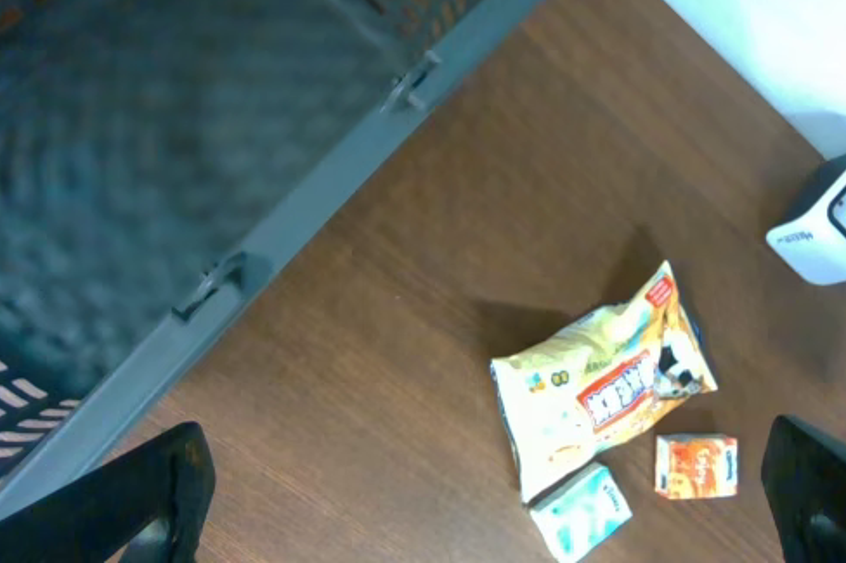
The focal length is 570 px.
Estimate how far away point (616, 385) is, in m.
0.486
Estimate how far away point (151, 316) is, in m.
0.397
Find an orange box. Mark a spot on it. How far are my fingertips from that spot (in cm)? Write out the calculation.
Where the fingertips would meet: at (487, 452), depth ≈ 9.5 cm
Orange box: at (696, 458), depth ≈ 52.4 cm
Ahead = object depth - fingertip depth = 52.4 - 9.5 = 42.9 cm
Right of the fingertips ≈ 19.1 cm
Down from the fingertips ≈ 15.8 cm
Total distance = sqrt(ahead^2 + right^2 + down^2) = sqrt(42.9^2 + 19.1^2 + 15.8^2) = 49.5 cm
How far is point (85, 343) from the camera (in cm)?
38.3
